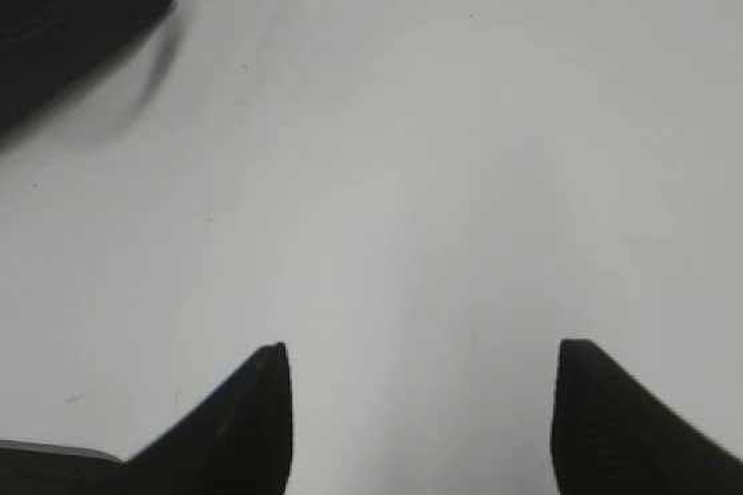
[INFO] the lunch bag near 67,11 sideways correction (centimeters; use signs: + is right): -19.4
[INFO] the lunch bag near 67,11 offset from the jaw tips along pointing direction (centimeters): 29.9
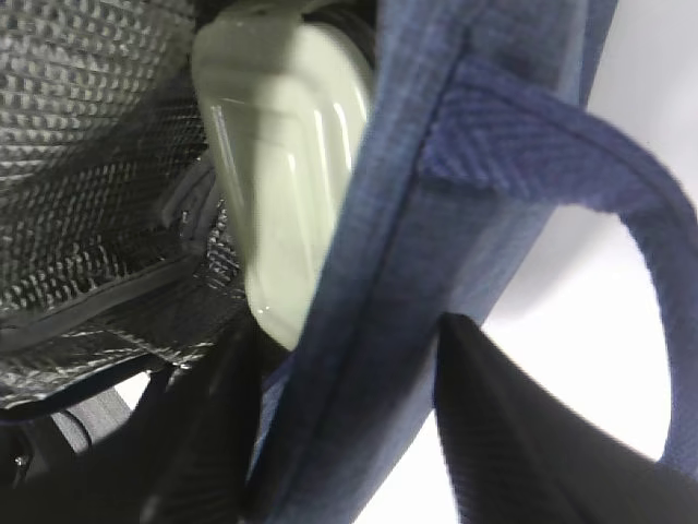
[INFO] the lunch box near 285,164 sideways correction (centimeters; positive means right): -1.8
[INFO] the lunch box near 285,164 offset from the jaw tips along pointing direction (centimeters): 6.2
